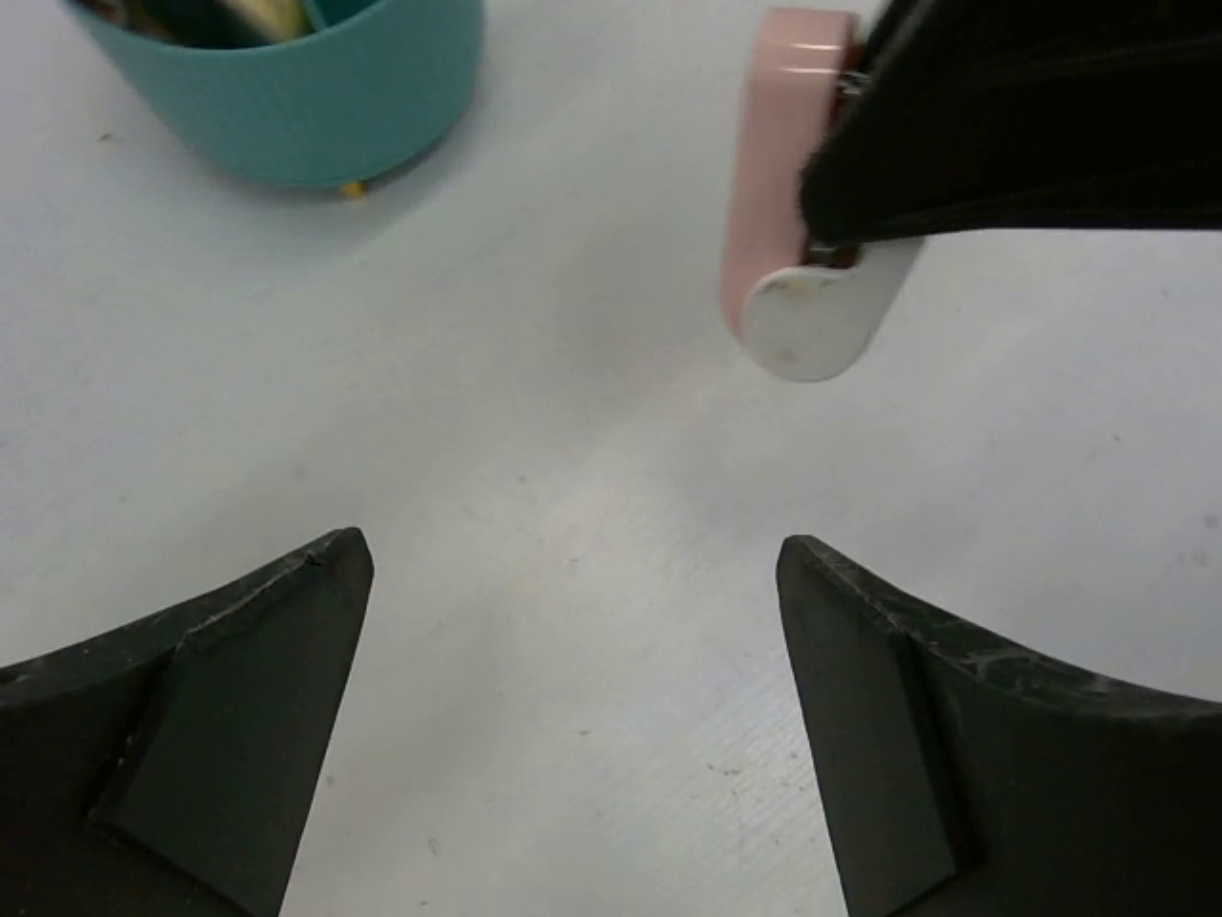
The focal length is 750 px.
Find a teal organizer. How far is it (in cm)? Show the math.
Pixel: (325, 109)
Opposite edges: (138, 93), (472, 93)
Apparent size = 472 - 138 = 334 px
True size ≈ 12.3 cm
Distance = focal length * true size / apparent size = 750 * 12.3 / 334 = 27.6 cm
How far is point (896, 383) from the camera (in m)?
0.311
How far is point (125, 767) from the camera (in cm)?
7.5
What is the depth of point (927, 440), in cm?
30.6
